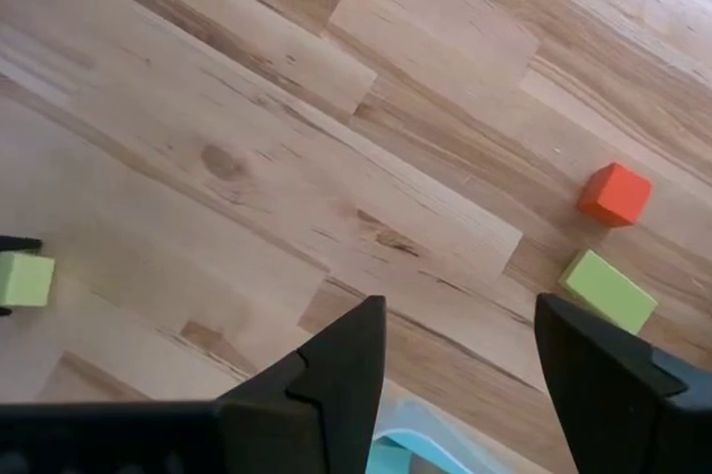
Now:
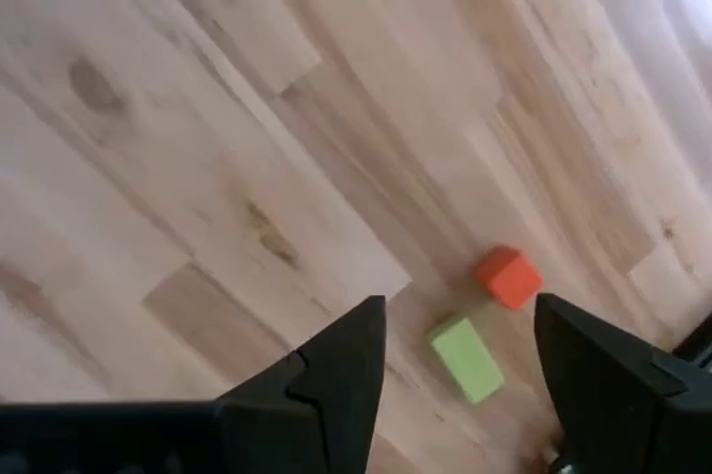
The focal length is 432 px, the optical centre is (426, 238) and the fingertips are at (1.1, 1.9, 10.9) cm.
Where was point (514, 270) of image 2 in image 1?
[616, 181]
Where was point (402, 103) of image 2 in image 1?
[456, 83]
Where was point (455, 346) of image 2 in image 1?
[589, 281]
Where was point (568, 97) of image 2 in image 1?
[602, 18]
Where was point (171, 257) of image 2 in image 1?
[312, 278]
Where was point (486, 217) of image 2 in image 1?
[569, 152]
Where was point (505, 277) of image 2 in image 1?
[610, 190]
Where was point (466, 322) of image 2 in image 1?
[591, 255]
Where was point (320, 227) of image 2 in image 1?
[424, 212]
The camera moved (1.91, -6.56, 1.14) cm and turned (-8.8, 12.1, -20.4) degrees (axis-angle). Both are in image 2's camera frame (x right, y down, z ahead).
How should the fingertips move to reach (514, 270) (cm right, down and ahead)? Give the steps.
Match in image 1: (616, 181)
Lens distortion: small
Without the rotation = (616, 181) rotated by (8.8, -12.1, 20.4) degrees = (538, 171)
Disparity in y = 171 - 270 = -99 px
Pixels from centre = 171 - 238 = -67 px
Depth = (focal length * move down - pixels from centre * move ahead) / disparity = (432 * (-6.56) - (-67) * 1.14) / (-99) = (-2833.92 - (-76.38)) / (-99) = -2757.54 / (-99) = 27.9 cm
Right of the camera = (x - centre x) * depth / focal length = (514 - 426) * 27.9 / 432 = 5.7 cm
Down from the camera = (y - centre y) * depth / focal length = (270 - 238) * 27.9 / 432 = 2.1 cm
From the fingertips = (right, down, depth) - fingertips = (5.7, 2.1, 27.9) - (1.1, 1.9, 10.9) = (4.6, 0.2, 17.0) cm
Between the fingers? no
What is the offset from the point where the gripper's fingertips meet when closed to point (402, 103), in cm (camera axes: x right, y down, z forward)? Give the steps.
Match in image 1: (456, 83)
Lens distortion: small
Without the rotation = (456, 83) rotated by (8.8, -12.1, 20.4) degrees = (433, 11)
Disparity in y = 11 - 103 = -92 px
Pixels from centre = 11 - 238 = -227 px
Depth = (focal length * move down - pixels from centre * move ahead) / disparity = (432 * (-6.56) - (-227) * 1.14) / (-92) = (-2833.92 - (-258.78)) / (-92) = -2575.14 / (-92) = 28.0 cm
Right of the camera = (x - centre x) * depth / focal length = (402 - 426) * 28.0 / 432 = -1.6 cm
Down from the camera = (y - centre y) * depth / focal length = (103 - 238) * 28.0 / 432 = -8.8 cm
From the fingertips = (right, down, depth) - fingertips = (-1.6, -8.8, 28.0) - (1.1, 1.9, 10.9) = (-2.7, -10.7, 17.1) cm
Between the fingers? no
